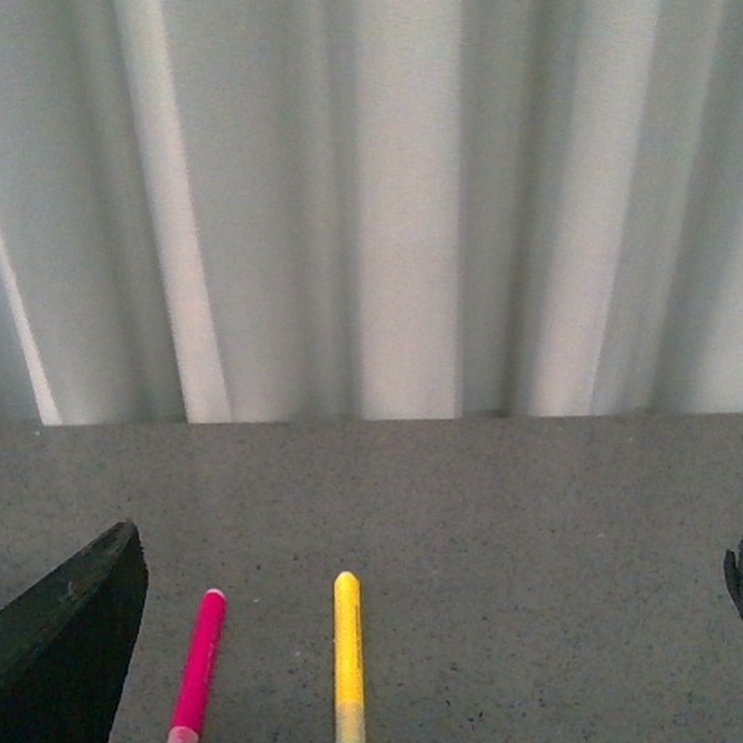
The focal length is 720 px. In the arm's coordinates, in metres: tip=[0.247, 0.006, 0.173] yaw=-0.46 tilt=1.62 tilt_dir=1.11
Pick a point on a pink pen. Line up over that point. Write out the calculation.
Pink pen: at (185, 731)
Going straight down, the gripper lands: below the image
Gap right in the image ≈ -0.110 m
Gap up in the image ≈ 0.166 m
Image right, in the arm's axes = (cos(yaw), sin(yaw)) = (cos(-0.46), sin(-0.46)) = (0.896, -0.444)
Image up, in the arm's axes = (-sin(yaw), cos(yaw)) = (0.444, 0.896)
Move = gap right * image right + gap up * image up = -0.110 * (0.896, -0.444) + 0.166 * (0.444, 0.896) = (-0.025, 0.198) m
Goal = tip + move = (0.247, 0.006) + (-0.025, 0.198) = (0.222, 0.204) m
Distance to move = sqrt((-0.025)^2 + 0.198^2) = 0.200 m
Lined up to begin with (within 0.02 m)? 0.200 >= 0.02, so no
